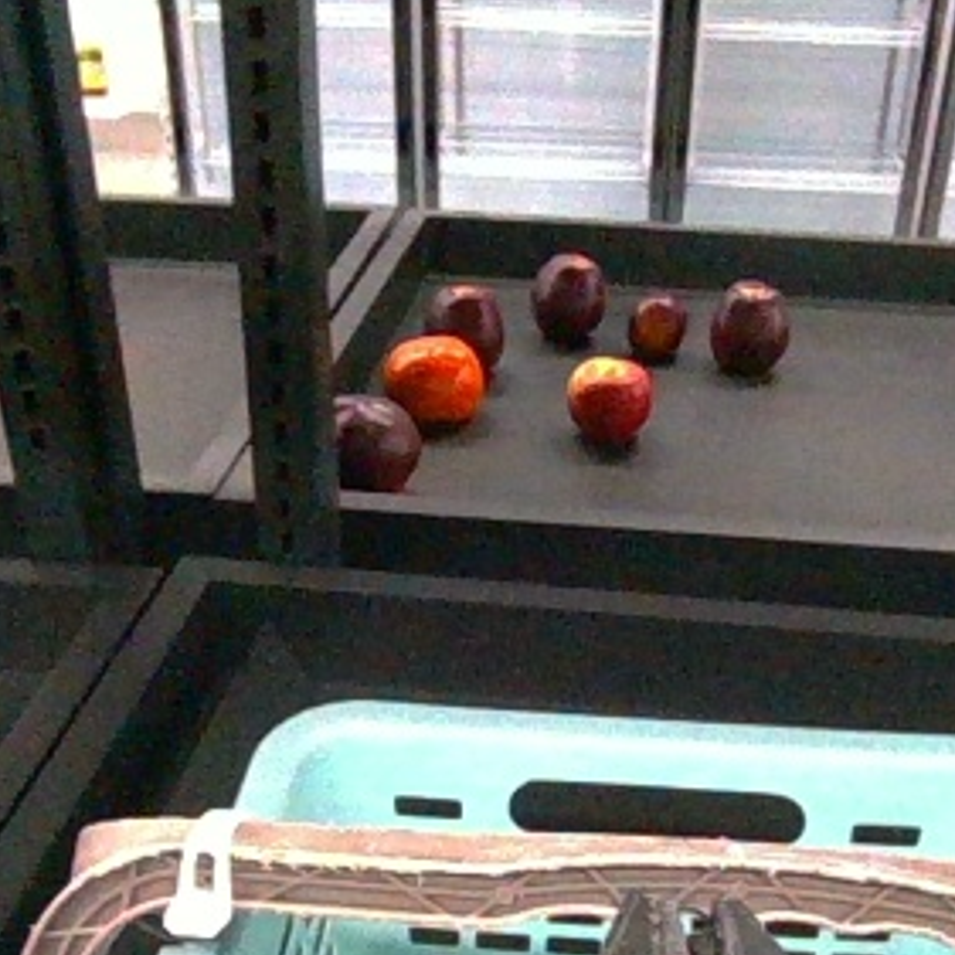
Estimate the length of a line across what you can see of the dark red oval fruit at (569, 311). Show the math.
Real size ≈ 9.7 cm
Edges: (569, 253), (569, 344)
Size in the image = 344 − 253 = 91 px
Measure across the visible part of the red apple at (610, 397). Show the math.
Real size ≈ 8.0 cm
Edges: (610, 358), (610, 446)
Size in the image = 446 − 358 = 88 px
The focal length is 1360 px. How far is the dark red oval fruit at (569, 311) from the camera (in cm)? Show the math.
Distance = focal length × real size / size in the image = 1360 × 9.7 / 91 = 145.0 cm
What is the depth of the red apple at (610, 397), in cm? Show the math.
Distance = focal length × real size / size in the image = 1360 × 8.0 / 88 = 123.6 cm
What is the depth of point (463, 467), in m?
1.174
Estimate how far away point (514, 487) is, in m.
1.133
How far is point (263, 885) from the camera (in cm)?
26.0
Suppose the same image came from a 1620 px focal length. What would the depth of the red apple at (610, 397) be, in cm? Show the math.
Distance = focal length × real size / size in the image = 1620 × 8.0 / 88 = 147.3 cm
